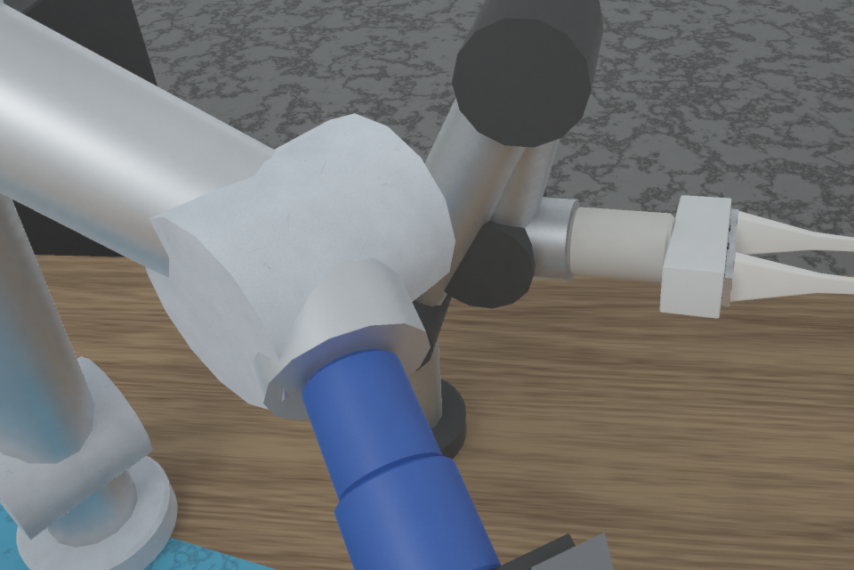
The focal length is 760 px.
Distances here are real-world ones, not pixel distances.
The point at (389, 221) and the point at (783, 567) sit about 53.3 cm from each other.
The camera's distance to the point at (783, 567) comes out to 67.0 cm.
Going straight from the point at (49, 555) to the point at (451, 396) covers 39.8 cm.
